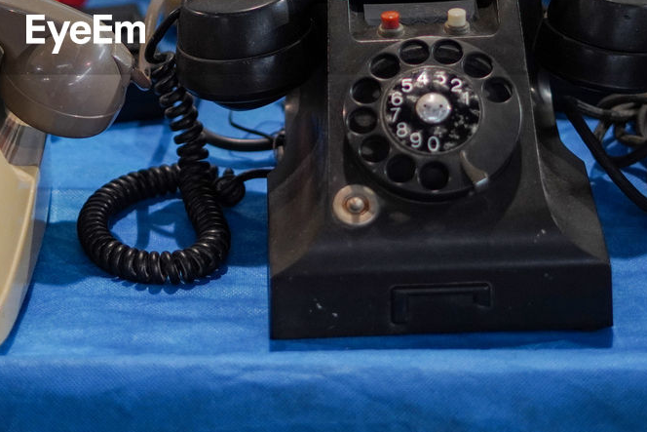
Let me know the depth of the black coiled cord at pixel (166, 184).
Options: 46 cm | 71 cm | 109 cm

109 cm

The black coiled cord at pixel (166, 184): how wide?
Options: 7 cm | 14 cm

7 cm

